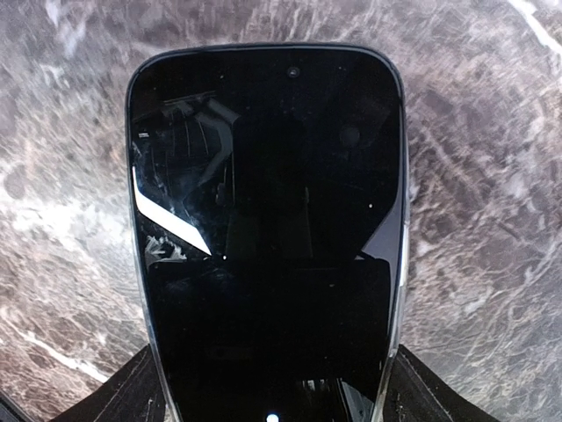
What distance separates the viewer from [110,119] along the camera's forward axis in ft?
0.314

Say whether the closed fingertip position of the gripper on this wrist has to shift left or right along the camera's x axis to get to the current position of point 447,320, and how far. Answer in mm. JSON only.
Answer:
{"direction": "right", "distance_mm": 68}

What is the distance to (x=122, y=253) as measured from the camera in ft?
0.325

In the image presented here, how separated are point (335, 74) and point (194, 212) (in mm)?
53

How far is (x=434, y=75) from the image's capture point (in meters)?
0.093

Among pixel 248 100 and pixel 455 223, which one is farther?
pixel 455 223

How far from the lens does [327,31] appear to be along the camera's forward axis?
0.092m

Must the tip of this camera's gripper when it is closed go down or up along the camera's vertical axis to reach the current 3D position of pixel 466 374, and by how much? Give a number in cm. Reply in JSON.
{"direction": "down", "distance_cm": 2.0}

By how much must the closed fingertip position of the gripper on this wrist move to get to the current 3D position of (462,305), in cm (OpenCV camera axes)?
(7.4, -1.5, 0.5)

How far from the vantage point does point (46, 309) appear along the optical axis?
0.335 feet

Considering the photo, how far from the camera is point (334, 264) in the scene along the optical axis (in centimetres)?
8.2

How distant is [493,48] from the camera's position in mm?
91

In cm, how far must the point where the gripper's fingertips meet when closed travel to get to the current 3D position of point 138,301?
5.4

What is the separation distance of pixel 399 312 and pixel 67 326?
0.135 metres

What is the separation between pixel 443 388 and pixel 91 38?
0.172 metres

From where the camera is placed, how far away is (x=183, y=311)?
84 mm

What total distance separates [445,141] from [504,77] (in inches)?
1.83

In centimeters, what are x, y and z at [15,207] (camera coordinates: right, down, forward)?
(-11.3, -0.2, 9.9)

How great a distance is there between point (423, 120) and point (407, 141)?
0.011 metres

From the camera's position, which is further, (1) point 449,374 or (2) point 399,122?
(1) point 449,374

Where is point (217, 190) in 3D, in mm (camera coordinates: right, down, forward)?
(-15, -6, 78)

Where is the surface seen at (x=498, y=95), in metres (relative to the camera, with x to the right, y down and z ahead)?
(0.091, -0.047, 0.092)

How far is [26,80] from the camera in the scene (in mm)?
95

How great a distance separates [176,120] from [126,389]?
76mm
